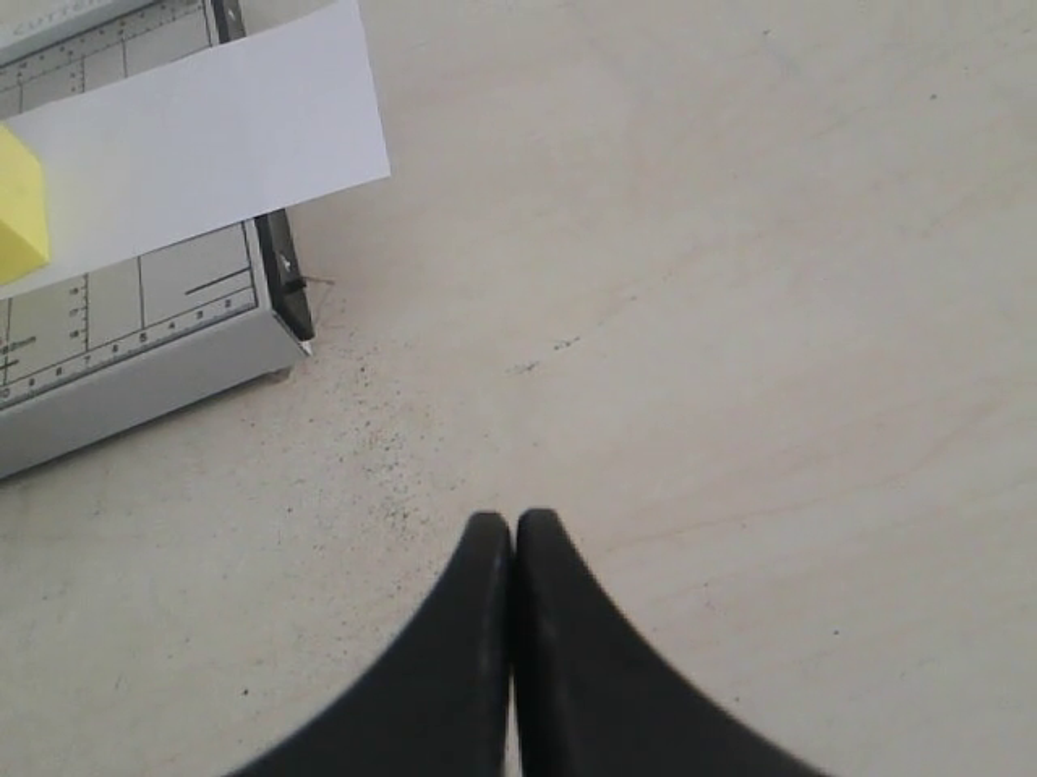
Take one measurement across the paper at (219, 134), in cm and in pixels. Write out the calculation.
Real span ≈ 13.7 cm
Edge pixels: (47, 190), (374, 84)
Span in pixels = √((374 - 47)² + (190 - 84)²) = 344 px
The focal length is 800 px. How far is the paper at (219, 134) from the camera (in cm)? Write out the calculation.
Depth = focal length × real span / span in pixels = 800 × 13.7 / 344 = 31.9 cm
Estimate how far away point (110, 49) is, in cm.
36.3
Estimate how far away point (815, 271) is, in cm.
26.7
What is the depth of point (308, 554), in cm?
25.6
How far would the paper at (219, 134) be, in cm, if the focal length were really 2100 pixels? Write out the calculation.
Depth = focal length × real span / span in pixels = 2100 × 13.7 / 344 = 83.6 cm
